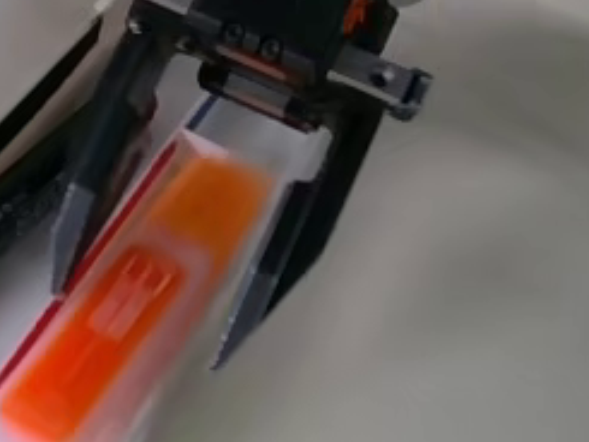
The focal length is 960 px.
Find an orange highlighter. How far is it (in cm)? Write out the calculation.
Position in the image: (97, 363)
Opposite edges: (78, 284), (176, 358)
Apparent size = √((176 − 78)² + (358 − 284)²) = 123 px
Real size ≈ 3.4 cm
Depth = focal length × real size ÷ apparent size = 960 × 3.4 ÷ 123 = 26.5 cm
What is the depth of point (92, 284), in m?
0.265
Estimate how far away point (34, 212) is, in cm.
28.8
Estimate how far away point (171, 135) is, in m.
0.306
